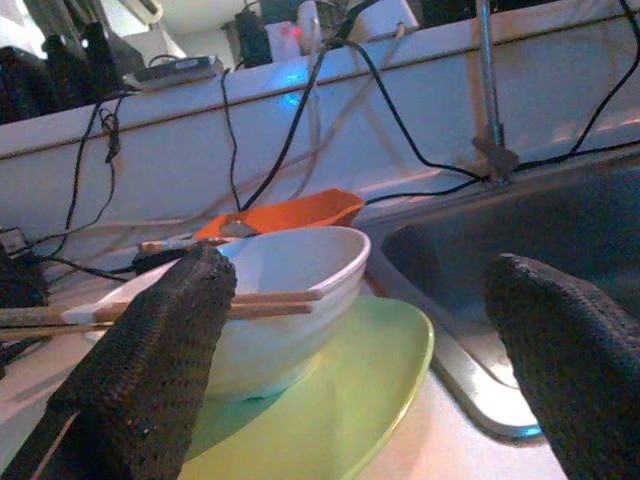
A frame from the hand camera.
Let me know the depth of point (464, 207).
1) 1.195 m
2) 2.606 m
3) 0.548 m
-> 3)
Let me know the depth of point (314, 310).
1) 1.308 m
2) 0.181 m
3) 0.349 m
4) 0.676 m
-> 2)
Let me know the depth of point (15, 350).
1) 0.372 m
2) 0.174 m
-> 1)
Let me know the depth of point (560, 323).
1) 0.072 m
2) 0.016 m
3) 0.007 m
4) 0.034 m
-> 1)
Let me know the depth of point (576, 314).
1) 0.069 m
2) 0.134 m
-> 1)
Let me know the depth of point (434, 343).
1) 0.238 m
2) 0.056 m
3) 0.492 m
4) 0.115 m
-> 1)
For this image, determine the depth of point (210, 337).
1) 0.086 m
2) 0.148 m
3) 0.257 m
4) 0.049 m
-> 1)
